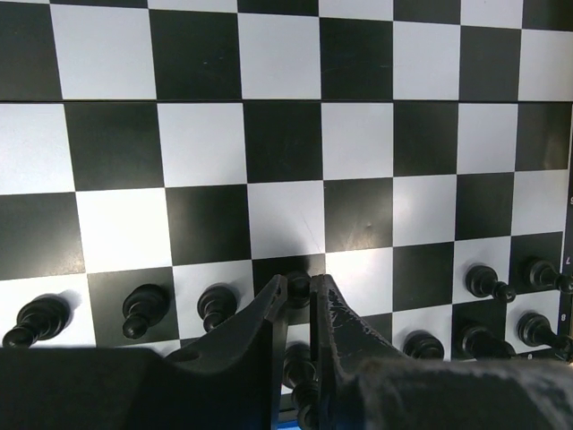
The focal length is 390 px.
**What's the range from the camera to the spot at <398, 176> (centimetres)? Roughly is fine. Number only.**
17

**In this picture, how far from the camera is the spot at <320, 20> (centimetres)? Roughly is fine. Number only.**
15

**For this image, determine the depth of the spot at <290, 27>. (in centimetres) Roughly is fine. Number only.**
15

